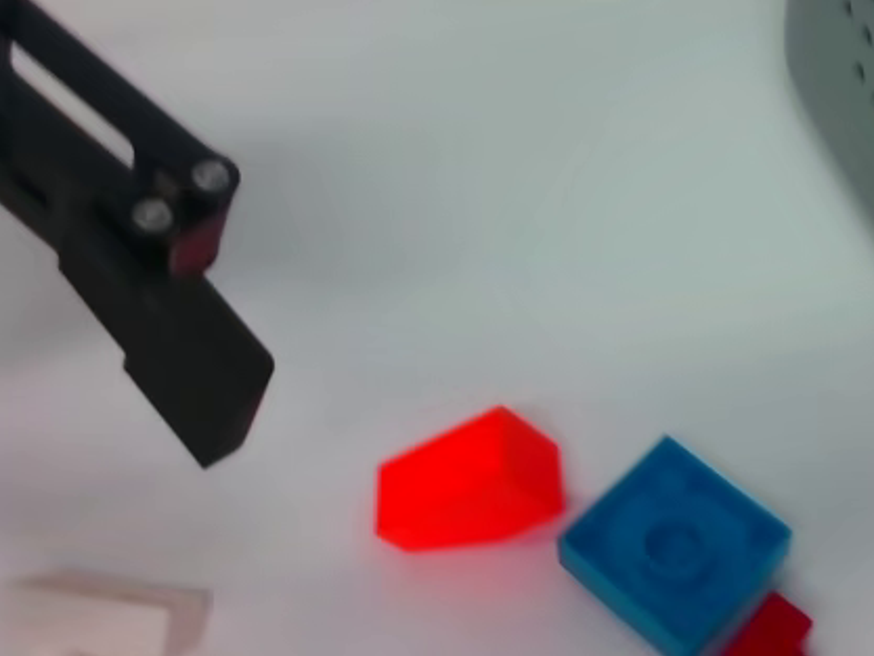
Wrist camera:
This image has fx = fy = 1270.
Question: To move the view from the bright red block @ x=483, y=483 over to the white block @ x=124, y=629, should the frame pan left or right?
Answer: Left

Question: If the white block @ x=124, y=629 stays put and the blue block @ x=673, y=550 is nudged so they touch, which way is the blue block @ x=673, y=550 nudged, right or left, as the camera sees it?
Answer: Left

